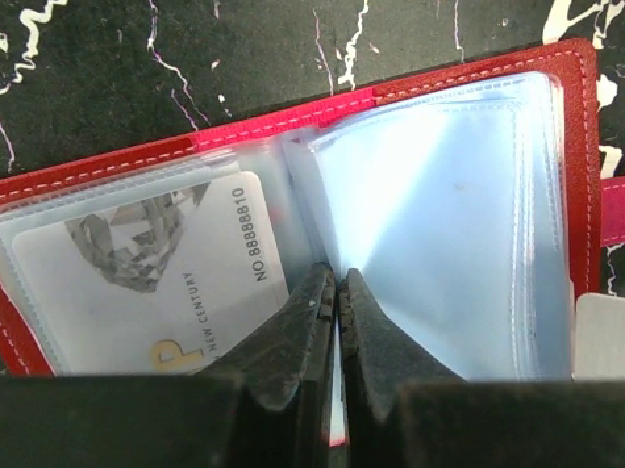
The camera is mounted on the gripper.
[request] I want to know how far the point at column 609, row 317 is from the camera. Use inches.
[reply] 4.2 inches.
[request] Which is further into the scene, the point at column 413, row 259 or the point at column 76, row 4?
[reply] The point at column 413, row 259.
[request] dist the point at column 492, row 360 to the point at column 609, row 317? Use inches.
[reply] 2.2 inches.
